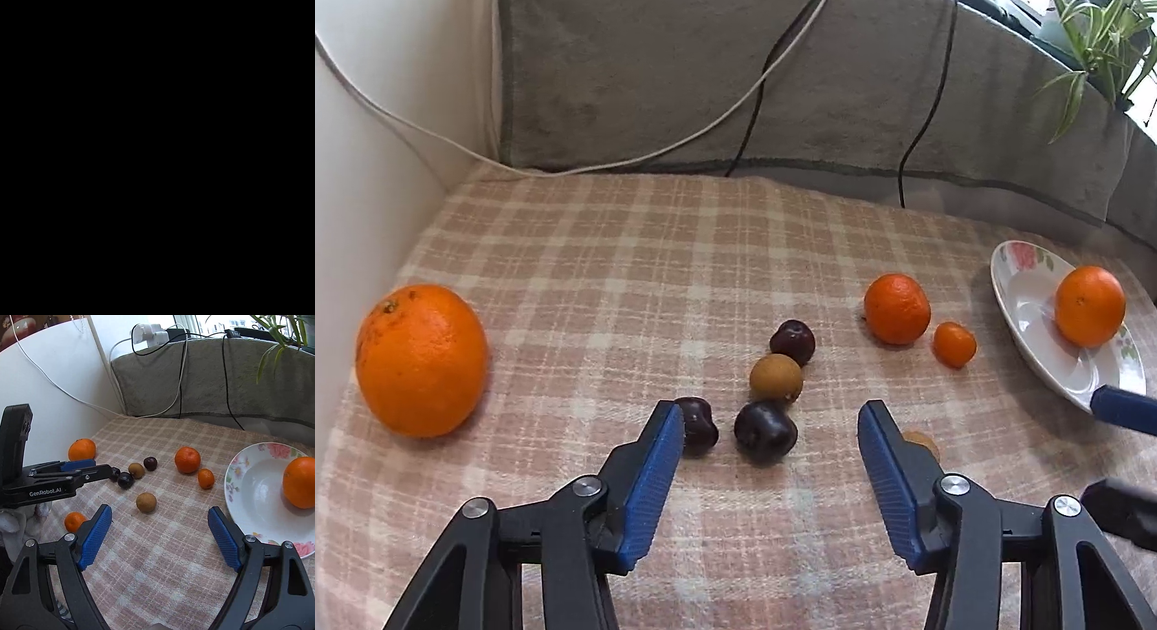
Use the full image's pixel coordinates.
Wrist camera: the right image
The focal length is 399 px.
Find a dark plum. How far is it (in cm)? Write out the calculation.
Position in the image: (765, 432)
Opposite edges: (736, 443), (792, 419)
Span in the image = √((792 − 736)² + (443 − 419)²) = 61 px
Real span ≈ 2.6 cm
Distance = focal length × real span / span in the image = 399 × 2.6 / 61 = 17.0 cm
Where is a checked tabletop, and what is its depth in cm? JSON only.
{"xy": [585, 239], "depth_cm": 23.3}
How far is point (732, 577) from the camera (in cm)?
12.7
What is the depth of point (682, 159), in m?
0.315
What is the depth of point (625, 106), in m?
0.272
